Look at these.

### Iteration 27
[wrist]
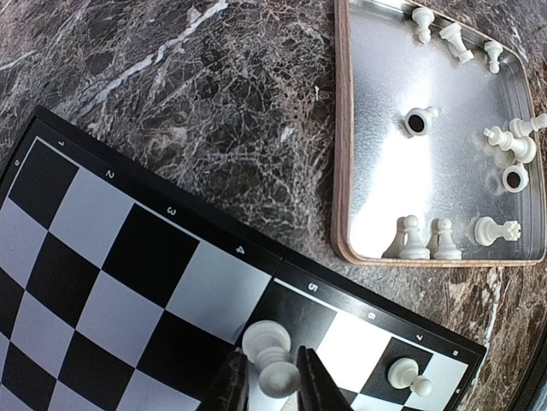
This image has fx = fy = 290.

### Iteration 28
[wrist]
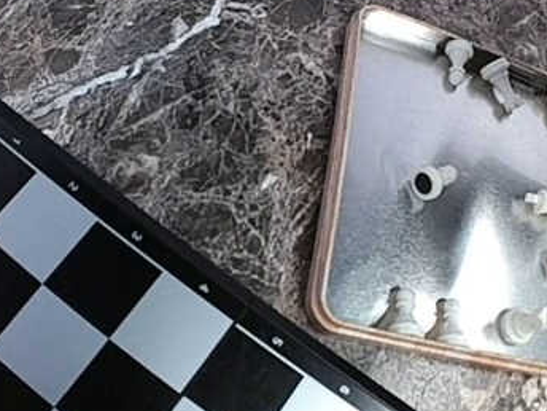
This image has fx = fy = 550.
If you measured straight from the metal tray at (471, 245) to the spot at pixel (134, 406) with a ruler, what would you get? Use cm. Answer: 16.6 centimetres.
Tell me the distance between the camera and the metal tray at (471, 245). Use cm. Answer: 24.8 centimetres.
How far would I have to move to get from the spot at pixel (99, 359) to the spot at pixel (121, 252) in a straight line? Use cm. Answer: 4.0 centimetres.
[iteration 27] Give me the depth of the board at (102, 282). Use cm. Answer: 10.6 centimetres.
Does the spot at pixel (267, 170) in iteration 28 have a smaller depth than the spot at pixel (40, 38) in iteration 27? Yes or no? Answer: No.
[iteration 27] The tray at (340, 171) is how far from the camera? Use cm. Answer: 13.1 centimetres.
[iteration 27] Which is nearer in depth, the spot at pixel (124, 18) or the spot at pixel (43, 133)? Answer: The spot at pixel (43, 133).
